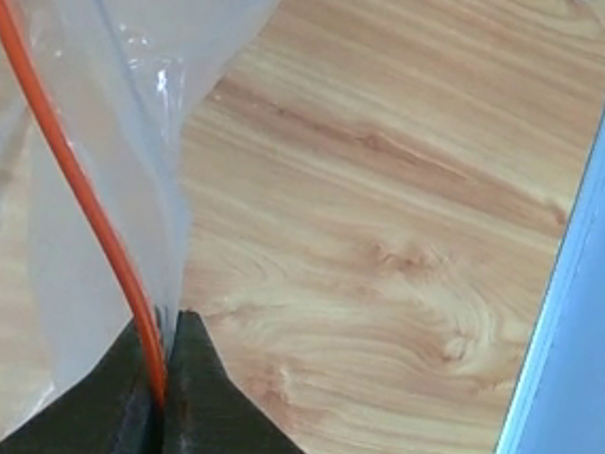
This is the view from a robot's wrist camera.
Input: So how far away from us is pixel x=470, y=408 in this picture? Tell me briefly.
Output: 0.496 m, roughly.
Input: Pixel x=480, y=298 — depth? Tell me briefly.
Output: About 0.488 m from the camera.
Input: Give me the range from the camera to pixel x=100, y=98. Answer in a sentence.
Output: It's about 0.358 m away.
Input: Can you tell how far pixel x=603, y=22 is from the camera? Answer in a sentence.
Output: Its depth is about 0.501 m.
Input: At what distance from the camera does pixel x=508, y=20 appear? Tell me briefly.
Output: 0.468 m.
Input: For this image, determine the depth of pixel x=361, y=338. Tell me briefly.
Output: Roughly 0.452 m.
